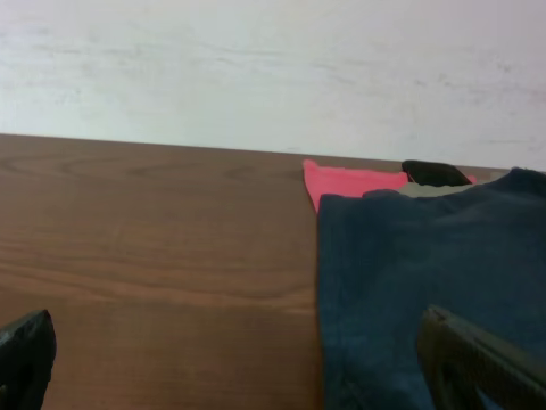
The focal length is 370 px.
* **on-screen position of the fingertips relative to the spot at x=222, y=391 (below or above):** Above.
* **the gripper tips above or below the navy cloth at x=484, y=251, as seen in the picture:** Below.
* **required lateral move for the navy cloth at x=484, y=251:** Right.
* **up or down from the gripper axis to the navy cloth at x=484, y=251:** Down.
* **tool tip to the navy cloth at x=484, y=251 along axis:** 20cm.
